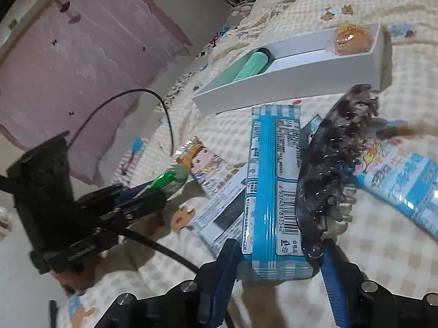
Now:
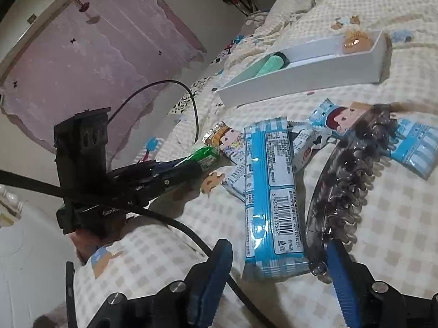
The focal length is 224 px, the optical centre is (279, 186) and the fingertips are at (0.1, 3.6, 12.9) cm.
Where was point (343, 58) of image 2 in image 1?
[337, 60]
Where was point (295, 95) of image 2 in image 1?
[280, 103]
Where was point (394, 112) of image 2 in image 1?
[400, 136]
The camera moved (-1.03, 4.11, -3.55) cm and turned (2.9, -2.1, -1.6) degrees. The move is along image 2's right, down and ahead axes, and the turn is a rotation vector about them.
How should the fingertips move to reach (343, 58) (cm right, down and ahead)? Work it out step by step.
Same point in image 1: (337, 60)
Lens distortion: too large to triangulate
Depth ≈ 22.0 cm
Right of the camera ≈ 7.4 cm
Down from the camera ≈ -14.9 cm
Offset = (right, down, depth) − fingertips = (7.4, -14.9, 22.0) − (0.1, 3.6, 12.9) = (7.3, -18.5, 9.1) cm
Between the fingers? no
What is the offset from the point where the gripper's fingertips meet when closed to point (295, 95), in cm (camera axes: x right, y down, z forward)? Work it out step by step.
Same point in image 1: (280, 103)
Lens distortion: too large to triangulate
Depth ≈ 28.3 cm
Right of the camera ≈ 2.2 cm
Down from the camera ≈ -12.3 cm
Offset = (right, down, depth) − fingertips = (2.2, -12.3, 28.3) − (0.1, 3.6, 12.9) = (2.1, -15.9, 15.4) cm
Between the fingers? no
